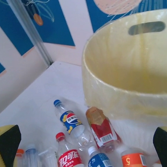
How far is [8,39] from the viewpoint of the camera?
671 mm

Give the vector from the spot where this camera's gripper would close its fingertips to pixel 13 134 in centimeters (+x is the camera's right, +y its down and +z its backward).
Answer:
(-4.7, -0.1, 0.6)

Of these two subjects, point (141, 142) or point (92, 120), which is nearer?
point (141, 142)

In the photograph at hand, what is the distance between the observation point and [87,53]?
0.285 meters

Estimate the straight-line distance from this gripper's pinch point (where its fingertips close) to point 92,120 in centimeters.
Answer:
35.1

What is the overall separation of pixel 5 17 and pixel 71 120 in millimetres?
569

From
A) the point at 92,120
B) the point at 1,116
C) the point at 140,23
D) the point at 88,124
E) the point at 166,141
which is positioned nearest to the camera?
the point at 166,141

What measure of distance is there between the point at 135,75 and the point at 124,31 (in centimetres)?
14.9

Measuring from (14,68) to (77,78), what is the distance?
348mm

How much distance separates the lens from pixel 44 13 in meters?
0.612

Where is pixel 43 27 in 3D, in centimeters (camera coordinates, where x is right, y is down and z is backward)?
(-20.2, -28.5, -68.6)

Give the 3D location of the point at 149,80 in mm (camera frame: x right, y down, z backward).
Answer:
(212, -11, -433)

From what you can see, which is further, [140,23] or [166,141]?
[140,23]

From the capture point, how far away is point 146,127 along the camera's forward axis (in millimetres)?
236

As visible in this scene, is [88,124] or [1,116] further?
[1,116]

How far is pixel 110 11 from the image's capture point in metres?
0.430

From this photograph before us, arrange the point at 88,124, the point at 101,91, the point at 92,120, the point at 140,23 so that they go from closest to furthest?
1. the point at 101,91
2. the point at 140,23
3. the point at 92,120
4. the point at 88,124

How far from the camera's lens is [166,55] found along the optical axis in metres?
0.368

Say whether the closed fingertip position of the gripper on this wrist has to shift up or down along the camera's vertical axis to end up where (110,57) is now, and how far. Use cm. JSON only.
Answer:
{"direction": "up", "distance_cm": 10.4}

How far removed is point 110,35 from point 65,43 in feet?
1.242

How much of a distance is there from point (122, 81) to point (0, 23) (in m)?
0.604

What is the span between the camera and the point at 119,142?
0.396 metres

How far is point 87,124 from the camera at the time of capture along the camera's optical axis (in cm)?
49.4

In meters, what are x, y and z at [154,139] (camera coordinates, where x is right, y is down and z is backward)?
(0.049, 0.039, -0.093)

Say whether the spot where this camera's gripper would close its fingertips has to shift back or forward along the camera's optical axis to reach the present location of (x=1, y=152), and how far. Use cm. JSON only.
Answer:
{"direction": "back", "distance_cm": 1.8}

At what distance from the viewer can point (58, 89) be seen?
66.9 centimetres

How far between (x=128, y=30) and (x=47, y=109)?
44.9 cm
